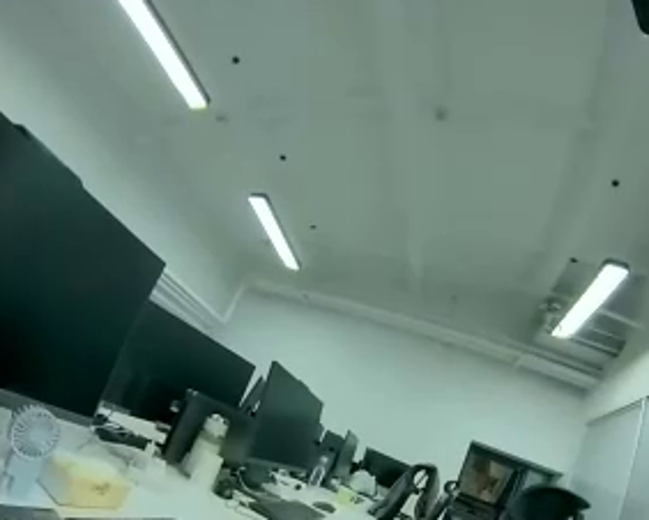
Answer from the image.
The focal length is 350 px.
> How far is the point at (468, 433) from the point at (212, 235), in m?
4.144m.
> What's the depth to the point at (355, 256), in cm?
458.2cm.
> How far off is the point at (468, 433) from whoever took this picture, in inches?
141.4in.
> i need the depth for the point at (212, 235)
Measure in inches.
185.8in.
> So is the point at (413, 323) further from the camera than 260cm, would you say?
Yes.
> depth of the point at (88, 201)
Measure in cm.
47.4cm.
